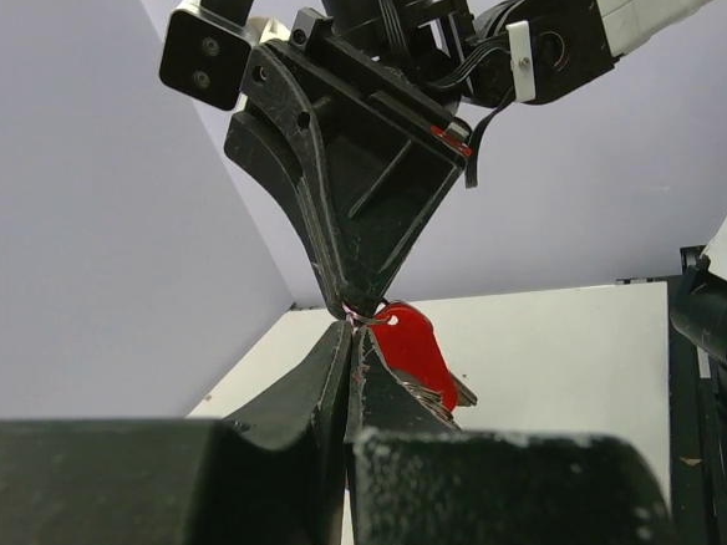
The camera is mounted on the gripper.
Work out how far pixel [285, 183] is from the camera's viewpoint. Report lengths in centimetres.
around 20.7 cm
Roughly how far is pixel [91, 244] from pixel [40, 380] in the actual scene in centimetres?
around 20.6 cm
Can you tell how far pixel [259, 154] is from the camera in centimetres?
around 22.0 cm
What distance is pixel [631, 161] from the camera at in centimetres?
around 65.5 cm
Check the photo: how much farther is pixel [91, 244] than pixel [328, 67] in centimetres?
around 52.1 cm
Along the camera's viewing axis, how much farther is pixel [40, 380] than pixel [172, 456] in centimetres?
around 62.9 cm
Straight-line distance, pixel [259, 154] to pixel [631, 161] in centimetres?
around 60.5 cm
